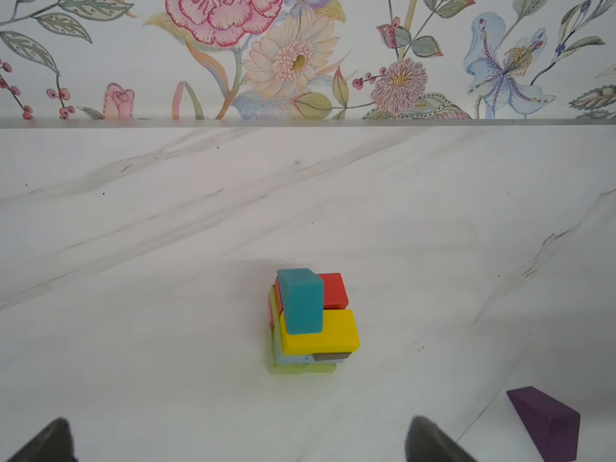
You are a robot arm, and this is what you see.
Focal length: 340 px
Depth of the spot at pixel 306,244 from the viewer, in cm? 41.3 centimetres
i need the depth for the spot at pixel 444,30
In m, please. 0.567 metres
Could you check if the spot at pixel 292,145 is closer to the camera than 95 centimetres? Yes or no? Yes
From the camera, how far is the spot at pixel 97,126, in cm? 48.8 centimetres
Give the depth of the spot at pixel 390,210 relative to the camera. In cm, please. 47.5 centimetres
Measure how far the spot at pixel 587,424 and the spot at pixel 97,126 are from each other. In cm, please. 67.3 centimetres
